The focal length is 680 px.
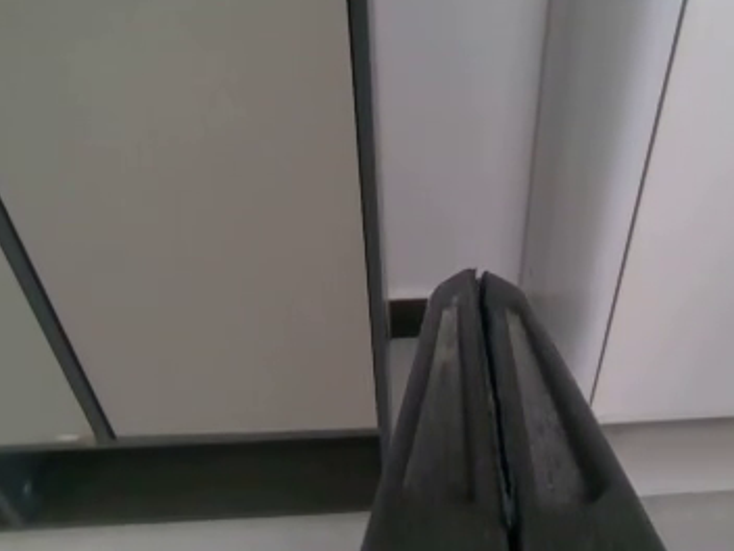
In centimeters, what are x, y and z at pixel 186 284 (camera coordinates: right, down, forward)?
(-12.8, 0.8, 49.8)

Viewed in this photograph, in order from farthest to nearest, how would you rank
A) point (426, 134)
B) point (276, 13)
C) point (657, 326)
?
point (426, 134) → point (657, 326) → point (276, 13)

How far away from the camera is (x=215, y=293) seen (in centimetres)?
50.2

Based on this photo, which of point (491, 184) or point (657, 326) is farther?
point (491, 184)

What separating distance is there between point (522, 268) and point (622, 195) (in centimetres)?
35.1

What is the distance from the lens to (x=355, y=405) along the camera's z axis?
1.896ft

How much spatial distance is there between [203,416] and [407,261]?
12.99 inches

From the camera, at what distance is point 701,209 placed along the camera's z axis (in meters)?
0.464

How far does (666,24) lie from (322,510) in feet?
1.707

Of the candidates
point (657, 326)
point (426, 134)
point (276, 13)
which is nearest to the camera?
point (276, 13)

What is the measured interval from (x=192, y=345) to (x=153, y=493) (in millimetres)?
235

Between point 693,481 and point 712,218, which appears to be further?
point 693,481

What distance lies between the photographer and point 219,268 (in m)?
0.489

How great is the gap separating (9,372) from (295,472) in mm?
272

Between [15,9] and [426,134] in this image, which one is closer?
[15,9]

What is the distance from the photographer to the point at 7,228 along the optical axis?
1.537 feet

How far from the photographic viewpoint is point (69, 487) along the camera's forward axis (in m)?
0.691

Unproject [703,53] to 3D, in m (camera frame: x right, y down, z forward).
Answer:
(0.201, -0.132, 0.396)

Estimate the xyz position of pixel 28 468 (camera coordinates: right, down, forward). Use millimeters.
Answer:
(-330, 190, 676)

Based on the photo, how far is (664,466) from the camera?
2.276 ft

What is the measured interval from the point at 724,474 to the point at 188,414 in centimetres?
55.5

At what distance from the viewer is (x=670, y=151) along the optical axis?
43.4 centimetres

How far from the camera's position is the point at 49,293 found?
0.502 m
